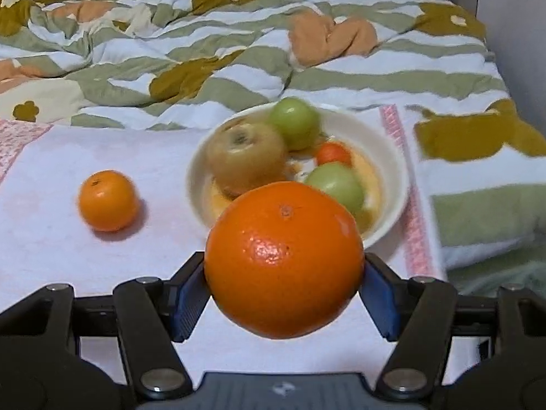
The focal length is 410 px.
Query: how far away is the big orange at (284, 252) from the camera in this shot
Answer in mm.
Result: 115 mm
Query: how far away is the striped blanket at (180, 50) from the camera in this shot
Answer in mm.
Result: 978 mm
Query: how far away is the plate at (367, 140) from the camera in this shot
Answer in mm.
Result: 407 mm
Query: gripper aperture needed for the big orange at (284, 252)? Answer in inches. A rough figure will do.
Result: 2 in
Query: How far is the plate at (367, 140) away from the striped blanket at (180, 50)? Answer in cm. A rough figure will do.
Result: 71 cm
